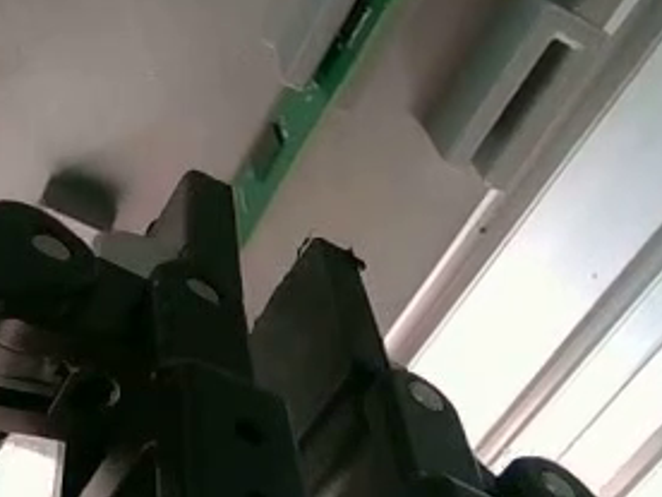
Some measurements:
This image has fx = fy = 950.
[request] depth of pixel column 536, row 361 relative to pixel column 305, row 181, how much more
A) 73 millimeters
B) 38 millimeters
C) 139 millimeters
D) 265 millimeters
[reply] B
[request] Range to pixel column 552, row 390?
A) 459 millimeters
B) 259 millimeters
C) 145 millimeters
[reply] B
[request] Could you estimate how far pixel column 164, row 435 is from the camera?
A) 91 millimeters
B) 179 millimeters
[reply] A
[request] Estimate the distance between the camera and pixel column 75, row 27.
A) 438 millimeters
B) 659 millimeters
C) 193 millimeters
D) 291 millimeters
[reply] C
[request] Judging from the image, how far is pixel column 75, row 27 from pixel column 564, row 25?
A) 95 millimeters
B) 53 millimeters
[reply] A
[request] Not the pixel distance, the real one: how far is pixel column 536, row 361 from pixel column 305, row 181?
A) 31 millimeters
B) 50 millimeters
C) 82 millimeters
D) 135 millimeters
[reply] C
[request] From the camera's point of view, is pixel column 564, row 25 more than 440 millimeters away?
A) Yes
B) No
[reply] B
